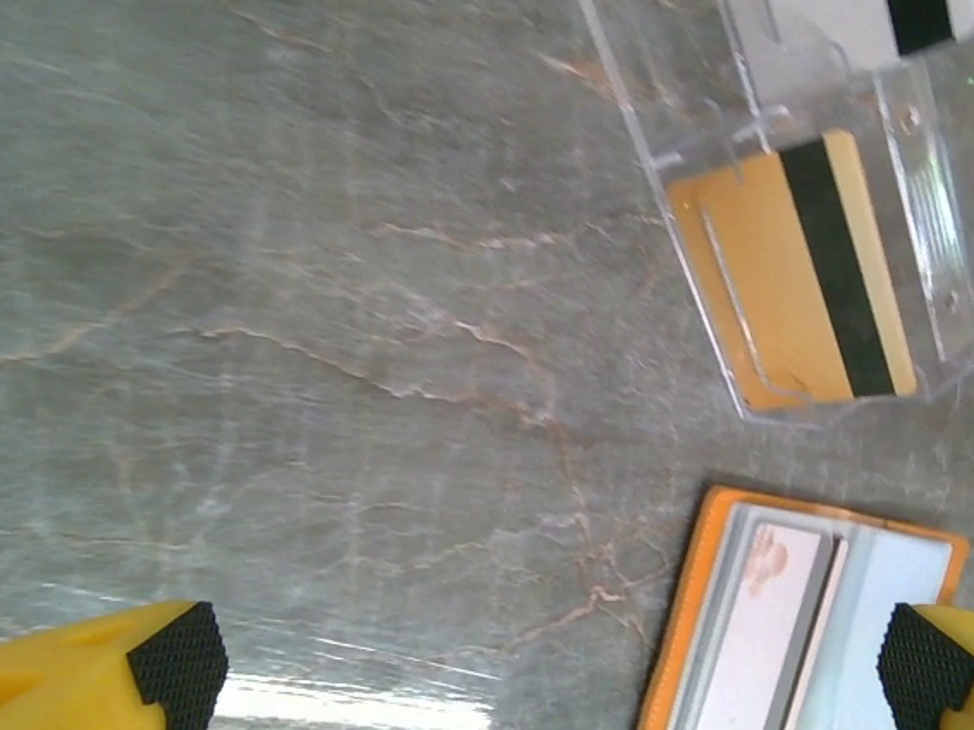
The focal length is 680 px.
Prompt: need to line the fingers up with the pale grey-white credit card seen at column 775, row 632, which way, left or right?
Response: right

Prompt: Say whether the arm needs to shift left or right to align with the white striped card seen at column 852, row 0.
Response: right

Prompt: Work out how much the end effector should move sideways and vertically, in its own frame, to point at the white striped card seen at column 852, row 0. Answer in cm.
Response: right: 7.5 centimeters; up: 8.5 centimeters

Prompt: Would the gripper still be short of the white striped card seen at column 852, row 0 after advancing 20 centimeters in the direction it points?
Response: nope

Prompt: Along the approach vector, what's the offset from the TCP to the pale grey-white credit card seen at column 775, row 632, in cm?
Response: 12.2 centimeters

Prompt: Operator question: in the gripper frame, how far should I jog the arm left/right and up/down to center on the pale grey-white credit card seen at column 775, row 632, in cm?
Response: right: 8.6 centimeters; down: 12.5 centimeters

